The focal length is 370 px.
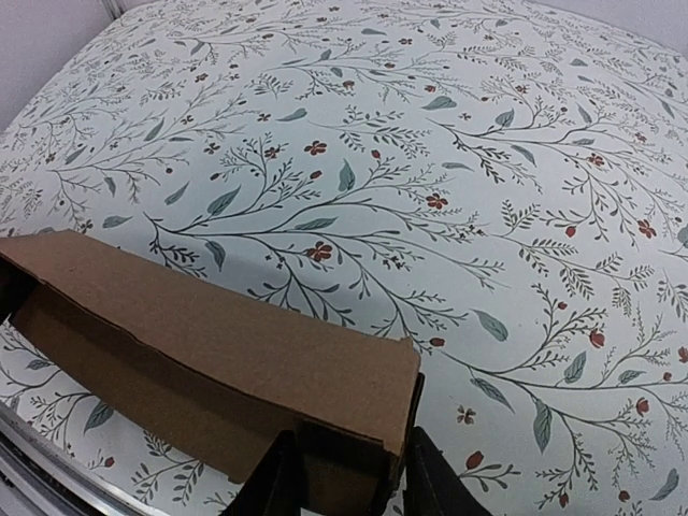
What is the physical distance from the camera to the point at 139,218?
263 millimetres

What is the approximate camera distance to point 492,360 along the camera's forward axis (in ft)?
0.627

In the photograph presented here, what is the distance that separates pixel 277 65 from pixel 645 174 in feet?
1.268

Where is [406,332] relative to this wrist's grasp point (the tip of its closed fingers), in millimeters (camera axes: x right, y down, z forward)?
(34, -9, 111)

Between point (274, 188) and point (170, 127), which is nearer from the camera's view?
point (274, 188)

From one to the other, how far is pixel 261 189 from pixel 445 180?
136mm

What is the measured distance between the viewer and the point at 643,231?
0.223 m

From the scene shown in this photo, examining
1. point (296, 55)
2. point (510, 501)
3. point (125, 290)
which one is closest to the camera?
point (125, 290)

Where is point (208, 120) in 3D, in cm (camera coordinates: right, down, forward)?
(-13.1, -12.8, 31.6)

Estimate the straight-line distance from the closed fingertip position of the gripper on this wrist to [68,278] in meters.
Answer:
0.112

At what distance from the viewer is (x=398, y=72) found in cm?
33.2

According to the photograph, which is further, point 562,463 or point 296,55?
point 296,55

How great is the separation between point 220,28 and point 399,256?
0.434 meters

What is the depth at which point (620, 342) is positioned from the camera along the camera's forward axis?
0.186 metres

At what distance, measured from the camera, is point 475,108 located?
29.8 cm

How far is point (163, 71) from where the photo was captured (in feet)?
1.260

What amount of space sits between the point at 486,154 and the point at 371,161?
9.3 cm

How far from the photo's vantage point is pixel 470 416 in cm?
17.7

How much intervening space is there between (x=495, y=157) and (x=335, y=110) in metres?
0.142

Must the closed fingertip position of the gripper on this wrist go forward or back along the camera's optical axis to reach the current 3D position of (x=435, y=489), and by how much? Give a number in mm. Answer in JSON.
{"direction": "back", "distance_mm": 31}

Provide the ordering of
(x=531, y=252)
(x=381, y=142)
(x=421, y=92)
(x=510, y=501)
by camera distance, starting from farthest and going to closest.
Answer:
1. (x=421, y=92)
2. (x=381, y=142)
3. (x=531, y=252)
4. (x=510, y=501)

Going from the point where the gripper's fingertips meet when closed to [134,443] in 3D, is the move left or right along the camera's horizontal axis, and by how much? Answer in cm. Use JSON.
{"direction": "left", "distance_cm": 12.9}

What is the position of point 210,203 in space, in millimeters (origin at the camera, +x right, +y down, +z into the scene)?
(-102, -39, 263)

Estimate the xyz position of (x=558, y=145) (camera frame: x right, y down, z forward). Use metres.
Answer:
(0.184, -0.095, 0.271)

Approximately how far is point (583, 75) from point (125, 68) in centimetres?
59.8

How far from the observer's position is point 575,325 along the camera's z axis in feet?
0.641
